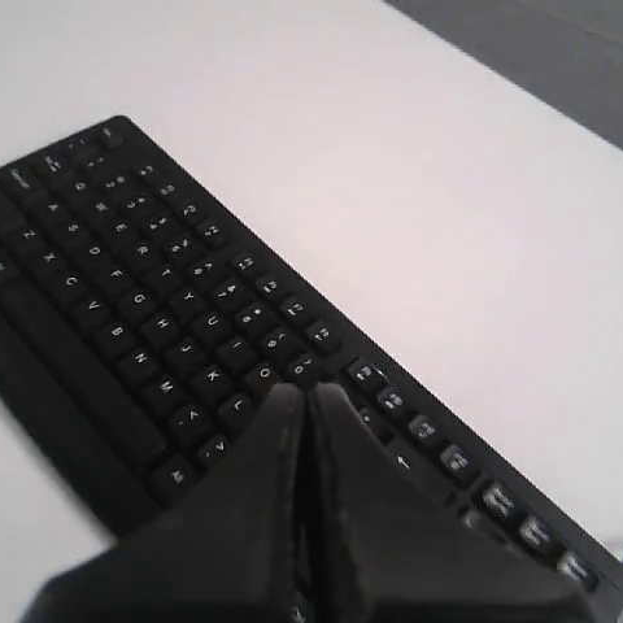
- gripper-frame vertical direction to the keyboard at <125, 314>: down
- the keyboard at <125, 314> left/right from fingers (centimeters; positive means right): -8
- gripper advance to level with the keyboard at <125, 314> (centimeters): 19
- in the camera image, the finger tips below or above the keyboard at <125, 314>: below
